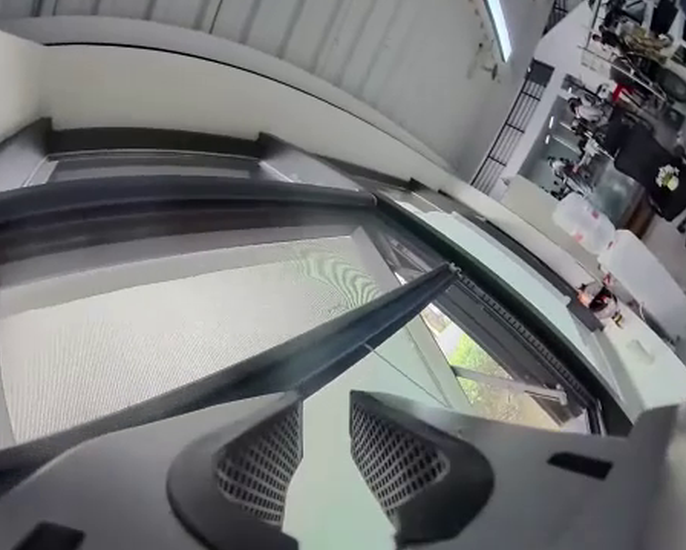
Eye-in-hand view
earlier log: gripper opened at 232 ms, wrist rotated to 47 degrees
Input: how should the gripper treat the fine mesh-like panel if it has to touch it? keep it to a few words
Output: gently, without poking or snagging it
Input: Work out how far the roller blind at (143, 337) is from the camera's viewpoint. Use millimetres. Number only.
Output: 248
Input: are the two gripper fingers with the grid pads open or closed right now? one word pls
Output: open
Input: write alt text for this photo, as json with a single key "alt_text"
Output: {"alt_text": "tilted wrist-camera view of a gripper in front of a dark-framed window with a pale mesh-like panel, with a cluttered room at the upper right"}
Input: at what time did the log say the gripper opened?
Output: the gripper opened at 232 ms.
